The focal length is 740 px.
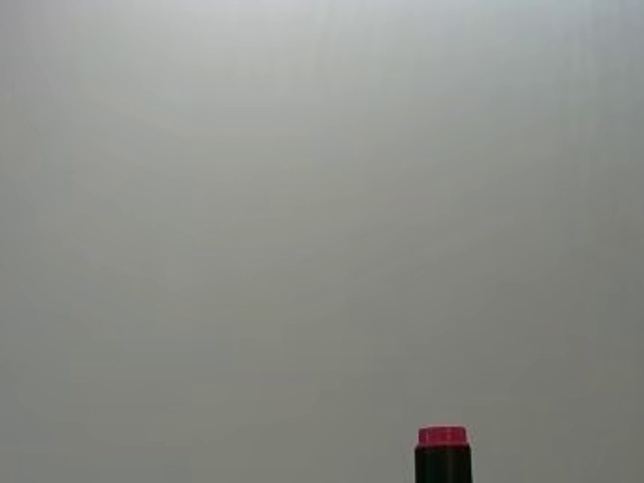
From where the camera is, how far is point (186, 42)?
67.3 centimetres

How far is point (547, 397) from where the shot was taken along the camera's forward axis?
42.7 centimetres

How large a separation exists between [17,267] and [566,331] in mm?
474

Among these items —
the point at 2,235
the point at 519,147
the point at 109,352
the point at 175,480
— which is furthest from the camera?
the point at 2,235

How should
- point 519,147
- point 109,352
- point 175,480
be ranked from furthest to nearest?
point 109,352 → point 175,480 → point 519,147

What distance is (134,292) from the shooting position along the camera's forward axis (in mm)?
607

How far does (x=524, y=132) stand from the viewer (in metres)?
0.494

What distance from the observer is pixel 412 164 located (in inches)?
20.80

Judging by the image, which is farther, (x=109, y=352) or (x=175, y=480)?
(x=109, y=352)

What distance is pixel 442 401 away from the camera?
0.459 meters

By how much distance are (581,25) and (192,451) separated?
0.404m

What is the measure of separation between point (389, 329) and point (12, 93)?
47.0cm

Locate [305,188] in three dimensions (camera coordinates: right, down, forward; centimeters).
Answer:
(-1.1, -3.8, 56.5)

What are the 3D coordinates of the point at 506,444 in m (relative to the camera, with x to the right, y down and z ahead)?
(0.111, 0.123, 0.430)

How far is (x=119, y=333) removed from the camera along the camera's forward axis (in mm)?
600

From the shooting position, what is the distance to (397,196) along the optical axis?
525 millimetres

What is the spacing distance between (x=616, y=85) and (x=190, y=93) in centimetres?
34.9

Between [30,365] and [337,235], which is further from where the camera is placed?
[30,365]

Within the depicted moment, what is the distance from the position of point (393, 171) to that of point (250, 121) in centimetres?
14.0

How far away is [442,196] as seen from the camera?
508 millimetres

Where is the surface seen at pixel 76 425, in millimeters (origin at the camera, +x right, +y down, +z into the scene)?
(-188, 143, 591)

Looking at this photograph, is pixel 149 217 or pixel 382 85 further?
pixel 149 217

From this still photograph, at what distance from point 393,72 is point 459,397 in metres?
0.252
